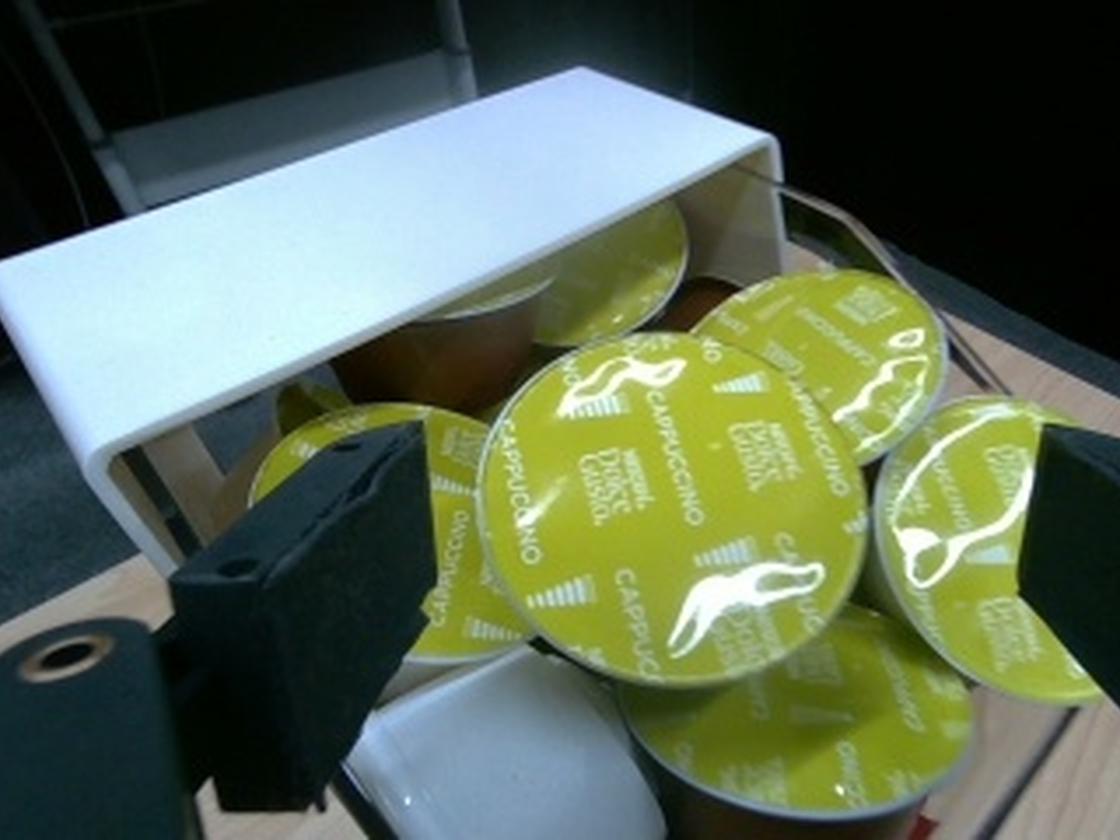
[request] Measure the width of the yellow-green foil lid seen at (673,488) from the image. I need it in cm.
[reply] 5 cm
